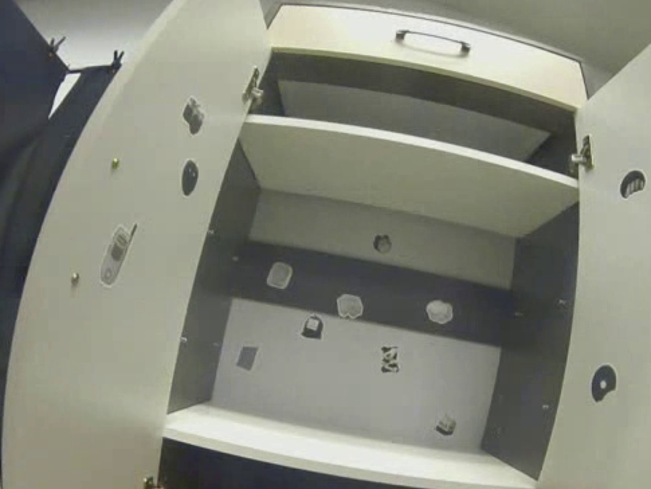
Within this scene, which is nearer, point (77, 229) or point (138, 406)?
point (77, 229)

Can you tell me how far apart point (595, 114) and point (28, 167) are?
1.275m

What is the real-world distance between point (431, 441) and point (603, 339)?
0.413 m

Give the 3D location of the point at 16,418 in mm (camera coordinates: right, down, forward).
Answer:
(-193, 107, 192)

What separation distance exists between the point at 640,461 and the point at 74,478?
1.541ft

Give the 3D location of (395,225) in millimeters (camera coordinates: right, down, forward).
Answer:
(128, -44, 790)

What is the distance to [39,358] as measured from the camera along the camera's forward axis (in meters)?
0.220

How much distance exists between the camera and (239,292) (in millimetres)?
745

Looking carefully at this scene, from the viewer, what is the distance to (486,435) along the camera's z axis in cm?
64.1

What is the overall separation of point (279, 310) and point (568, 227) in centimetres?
49.8

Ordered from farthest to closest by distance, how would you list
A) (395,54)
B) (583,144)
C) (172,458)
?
1. (395,54)
2. (583,144)
3. (172,458)

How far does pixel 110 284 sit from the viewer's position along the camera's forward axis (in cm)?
30.5

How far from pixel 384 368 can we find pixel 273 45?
25.13 inches

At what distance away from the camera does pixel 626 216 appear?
0.395 metres

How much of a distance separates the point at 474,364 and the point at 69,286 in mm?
663

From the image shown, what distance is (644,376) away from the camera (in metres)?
0.290

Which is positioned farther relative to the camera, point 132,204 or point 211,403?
point 211,403

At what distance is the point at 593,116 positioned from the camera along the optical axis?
50.2 cm

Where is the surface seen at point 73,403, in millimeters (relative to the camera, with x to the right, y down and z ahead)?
(-187, 121, 253)

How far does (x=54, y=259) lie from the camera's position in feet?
0.772

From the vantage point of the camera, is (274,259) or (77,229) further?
(274,259)

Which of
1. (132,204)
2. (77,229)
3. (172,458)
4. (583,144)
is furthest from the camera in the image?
(583,144)

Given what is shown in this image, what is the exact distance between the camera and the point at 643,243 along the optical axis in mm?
351
